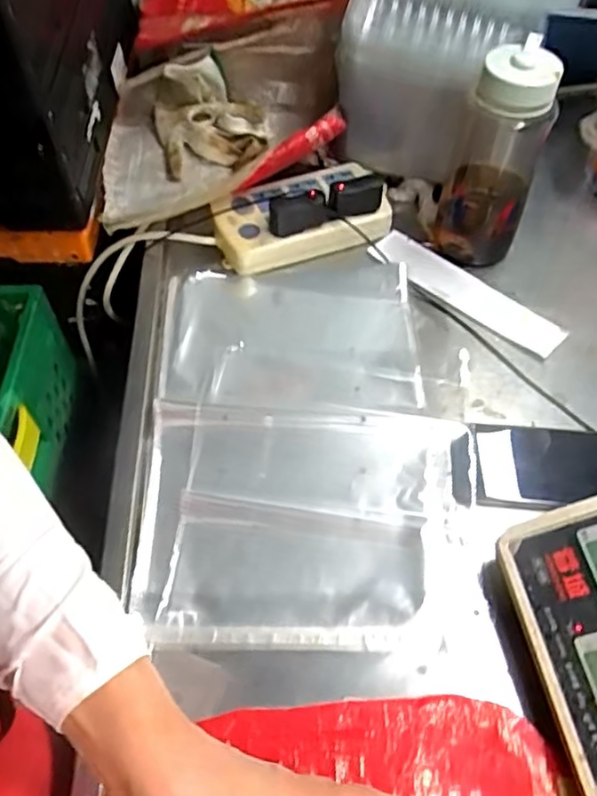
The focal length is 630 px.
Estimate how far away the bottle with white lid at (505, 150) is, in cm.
60.3
